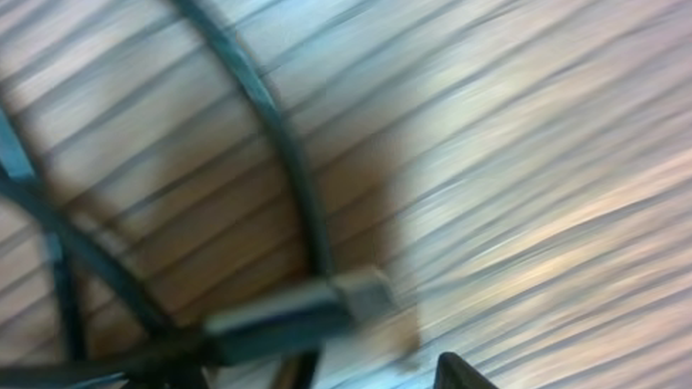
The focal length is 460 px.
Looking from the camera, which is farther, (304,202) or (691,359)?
(691,359)

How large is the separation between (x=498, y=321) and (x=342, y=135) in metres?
0.06

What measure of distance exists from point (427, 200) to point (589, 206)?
0.04 metres

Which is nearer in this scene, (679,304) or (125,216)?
(125,216)

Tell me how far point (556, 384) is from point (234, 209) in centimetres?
9.0

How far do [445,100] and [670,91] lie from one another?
0.176 ft

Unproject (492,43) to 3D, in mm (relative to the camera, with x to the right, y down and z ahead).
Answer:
(32, -33, 102)

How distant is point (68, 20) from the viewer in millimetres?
88

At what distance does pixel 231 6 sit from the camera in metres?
0.09

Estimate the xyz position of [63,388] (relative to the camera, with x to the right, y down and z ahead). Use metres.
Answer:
(-0.061, 0.042, 0.095)

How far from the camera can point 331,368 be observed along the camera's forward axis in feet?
0.35

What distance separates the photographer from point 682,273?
0.383 ft

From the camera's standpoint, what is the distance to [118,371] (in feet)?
0.31

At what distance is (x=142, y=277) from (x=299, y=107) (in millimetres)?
50

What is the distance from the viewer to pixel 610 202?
11.1 centimetres

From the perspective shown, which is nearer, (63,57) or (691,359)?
(63,57)

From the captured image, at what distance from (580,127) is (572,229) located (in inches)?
0.94

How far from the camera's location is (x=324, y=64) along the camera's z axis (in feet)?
0.32

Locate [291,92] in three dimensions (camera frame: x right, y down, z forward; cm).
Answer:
(-1.2, -2.1, 9.7)

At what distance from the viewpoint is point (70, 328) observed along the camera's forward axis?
9.5 cm

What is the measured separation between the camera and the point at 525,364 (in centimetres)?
11.4
